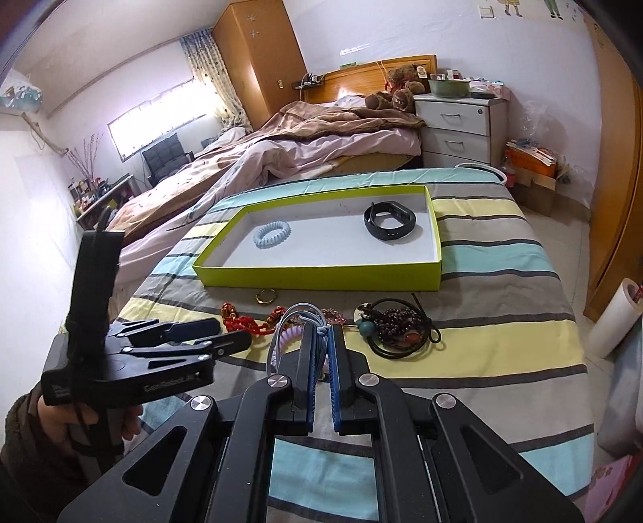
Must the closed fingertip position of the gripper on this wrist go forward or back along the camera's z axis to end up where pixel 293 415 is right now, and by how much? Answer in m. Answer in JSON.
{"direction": "back", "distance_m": 0.062}

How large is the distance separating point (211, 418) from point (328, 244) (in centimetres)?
25.0

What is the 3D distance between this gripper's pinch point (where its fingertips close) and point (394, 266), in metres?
0.097

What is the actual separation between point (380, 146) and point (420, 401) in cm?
109.2

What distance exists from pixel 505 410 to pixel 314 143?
1.051m

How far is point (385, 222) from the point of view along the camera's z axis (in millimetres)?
298

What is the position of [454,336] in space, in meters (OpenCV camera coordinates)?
(0.104, 0.051, 0.166)

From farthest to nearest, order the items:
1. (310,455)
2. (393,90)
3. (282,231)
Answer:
(393,90) → (282,231) → (310,455)

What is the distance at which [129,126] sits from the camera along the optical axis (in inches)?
71.46

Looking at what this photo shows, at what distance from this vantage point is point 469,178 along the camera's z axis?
33.2 centimetres

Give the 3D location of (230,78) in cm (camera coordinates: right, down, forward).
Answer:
(-103.4, -222.9, 210.6)

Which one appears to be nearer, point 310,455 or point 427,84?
point 310,455

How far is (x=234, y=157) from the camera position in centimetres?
132.5

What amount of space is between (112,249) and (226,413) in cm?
11.2

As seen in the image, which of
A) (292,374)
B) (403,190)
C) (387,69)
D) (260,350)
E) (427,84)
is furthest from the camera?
(387,69)

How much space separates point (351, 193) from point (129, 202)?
1.934m

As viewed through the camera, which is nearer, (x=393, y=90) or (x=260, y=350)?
(x=260, y=350)

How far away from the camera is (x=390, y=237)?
0.872 ft

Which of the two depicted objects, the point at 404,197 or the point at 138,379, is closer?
the point at 138,379

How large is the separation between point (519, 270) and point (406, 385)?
157 millimetres

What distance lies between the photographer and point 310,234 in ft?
1.052

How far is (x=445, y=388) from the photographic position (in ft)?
0.457

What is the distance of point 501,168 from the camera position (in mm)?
907

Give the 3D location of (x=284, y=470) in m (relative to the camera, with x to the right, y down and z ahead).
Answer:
(-0.023, 0.132, 0.122)

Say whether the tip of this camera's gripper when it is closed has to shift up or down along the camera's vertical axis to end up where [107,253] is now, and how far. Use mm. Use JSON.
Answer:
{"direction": "up", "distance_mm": 46}

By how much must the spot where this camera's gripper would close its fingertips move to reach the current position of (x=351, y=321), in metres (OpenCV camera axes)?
(0.026, 0.007, 0.078)

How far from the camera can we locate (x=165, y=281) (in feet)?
1.099
